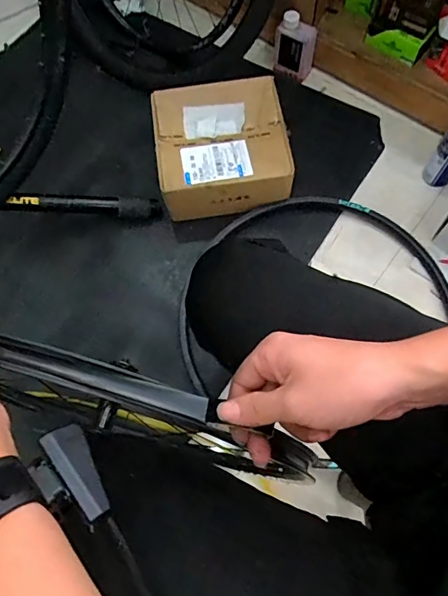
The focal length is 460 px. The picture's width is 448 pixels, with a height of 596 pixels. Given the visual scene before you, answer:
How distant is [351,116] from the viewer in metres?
1.172

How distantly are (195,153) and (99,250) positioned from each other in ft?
0.959

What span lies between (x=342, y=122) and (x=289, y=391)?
1.051 m

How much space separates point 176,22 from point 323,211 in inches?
25.60

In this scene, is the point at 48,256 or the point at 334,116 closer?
the point at 48,256

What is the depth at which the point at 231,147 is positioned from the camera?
0.979 m

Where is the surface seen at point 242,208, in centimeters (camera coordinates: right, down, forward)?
(4.0, -19.7, 101.6)

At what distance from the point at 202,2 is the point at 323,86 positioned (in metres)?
0.411

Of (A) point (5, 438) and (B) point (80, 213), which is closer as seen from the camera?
(A) point (5, 438)

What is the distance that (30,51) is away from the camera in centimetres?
87.2

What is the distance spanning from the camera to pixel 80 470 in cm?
31.1

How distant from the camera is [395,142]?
3.922 feet

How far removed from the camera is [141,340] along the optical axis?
0.983 m

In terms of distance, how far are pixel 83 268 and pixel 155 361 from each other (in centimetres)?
26.2

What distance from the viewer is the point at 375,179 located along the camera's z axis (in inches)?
42.07

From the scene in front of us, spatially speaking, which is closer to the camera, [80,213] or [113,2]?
[80,213]

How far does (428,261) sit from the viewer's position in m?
0.998

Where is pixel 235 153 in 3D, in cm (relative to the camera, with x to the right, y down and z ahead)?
(2.5, -30.7, 97.5)

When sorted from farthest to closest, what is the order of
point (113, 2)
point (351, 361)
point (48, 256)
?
point (113, 2)
point (48, 256)
point (351, 361)

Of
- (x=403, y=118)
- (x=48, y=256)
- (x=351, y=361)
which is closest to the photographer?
(x=351, y=361)

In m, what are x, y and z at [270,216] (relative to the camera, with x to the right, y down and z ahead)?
(0.105, -0.183, 1.033)

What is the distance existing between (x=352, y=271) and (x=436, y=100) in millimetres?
440

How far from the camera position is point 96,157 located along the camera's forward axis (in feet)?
3.346
